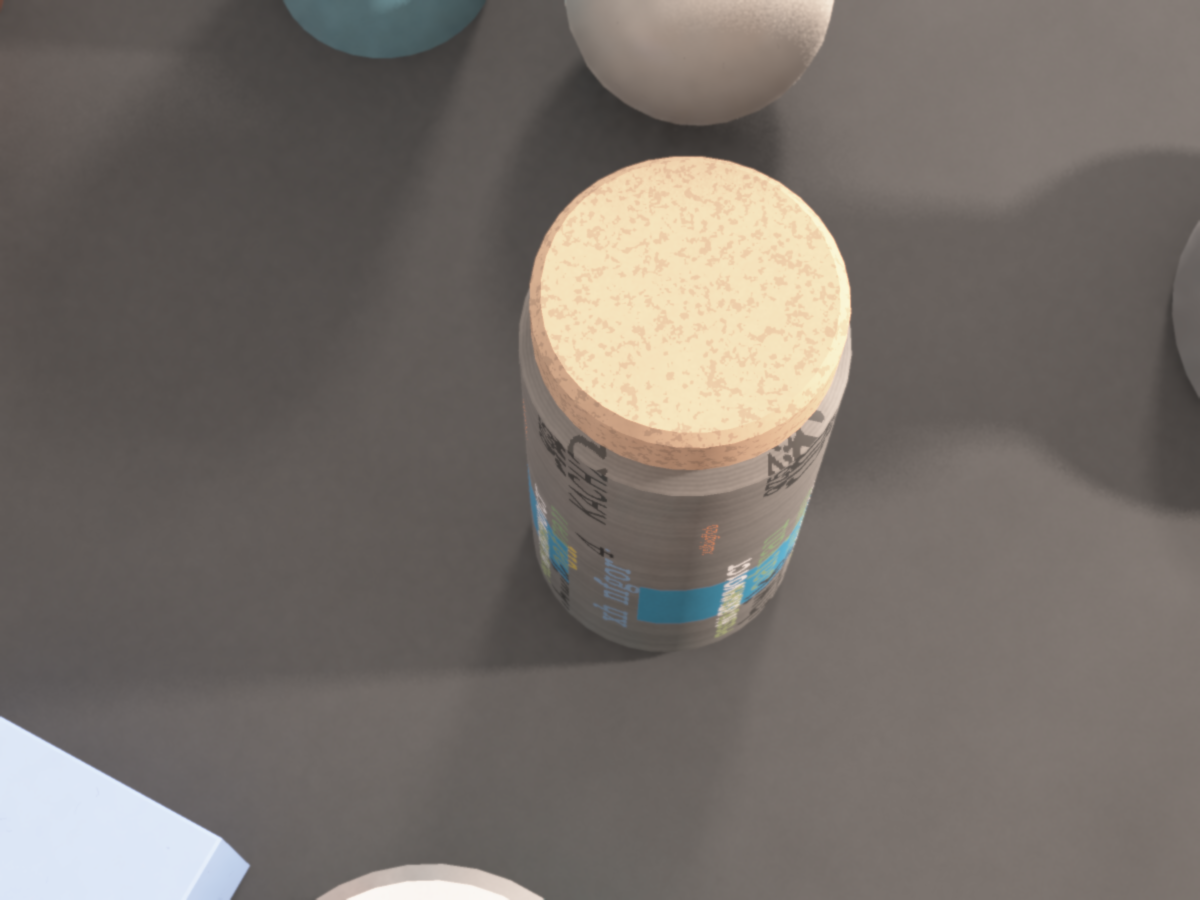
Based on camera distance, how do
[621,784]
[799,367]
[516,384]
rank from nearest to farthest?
[799,367] → [621,784] → [516,384]

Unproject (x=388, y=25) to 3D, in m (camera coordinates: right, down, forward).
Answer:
(-0.054, -0.108, 0.497)

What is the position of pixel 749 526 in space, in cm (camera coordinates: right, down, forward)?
(2.9, 1.5, 37.7)

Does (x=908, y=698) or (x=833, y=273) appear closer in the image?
(x=833, y=273)

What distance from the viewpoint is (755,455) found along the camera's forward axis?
34.6cm

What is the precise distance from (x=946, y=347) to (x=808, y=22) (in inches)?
3.44

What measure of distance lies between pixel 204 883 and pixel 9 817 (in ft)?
0.140

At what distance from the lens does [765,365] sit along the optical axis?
0.339m

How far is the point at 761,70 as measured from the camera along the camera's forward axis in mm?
466

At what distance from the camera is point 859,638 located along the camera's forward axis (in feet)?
1.511

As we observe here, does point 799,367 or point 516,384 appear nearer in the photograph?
point 799,367

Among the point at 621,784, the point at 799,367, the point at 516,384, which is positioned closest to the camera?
the point at 799,367

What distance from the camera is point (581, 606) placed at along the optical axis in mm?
442

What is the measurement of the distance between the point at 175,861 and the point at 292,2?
0.223 m

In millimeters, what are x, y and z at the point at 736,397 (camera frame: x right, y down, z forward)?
(24, -9, 337)

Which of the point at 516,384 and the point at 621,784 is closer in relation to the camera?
the point at 621,784

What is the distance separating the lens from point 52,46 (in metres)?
0.516

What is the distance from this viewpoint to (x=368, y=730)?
0.452 m

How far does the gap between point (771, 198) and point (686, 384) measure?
0.130ft

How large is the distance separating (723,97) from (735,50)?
0.56 inches

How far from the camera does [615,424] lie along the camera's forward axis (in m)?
0.336

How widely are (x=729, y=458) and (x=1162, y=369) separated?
186 millimetres

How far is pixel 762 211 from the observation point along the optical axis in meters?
0.350
